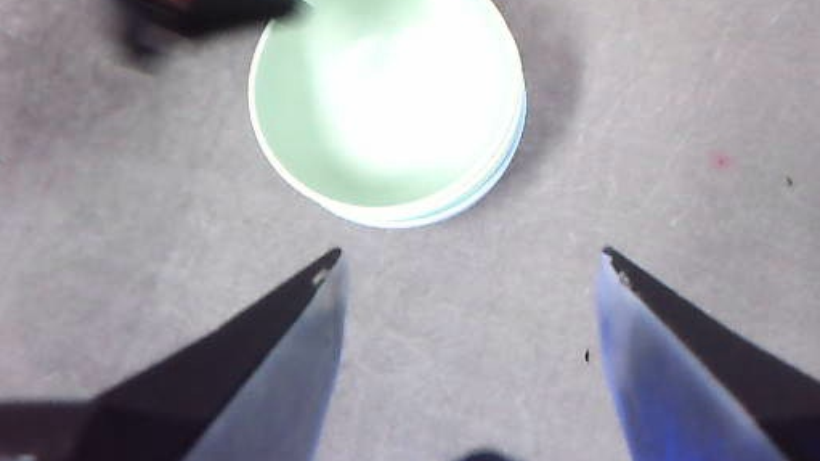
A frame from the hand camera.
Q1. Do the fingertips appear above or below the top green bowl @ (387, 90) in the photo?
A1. below

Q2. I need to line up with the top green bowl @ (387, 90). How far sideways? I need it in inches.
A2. left by 2

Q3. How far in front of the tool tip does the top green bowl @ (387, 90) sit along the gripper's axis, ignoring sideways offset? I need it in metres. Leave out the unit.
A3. 0.29

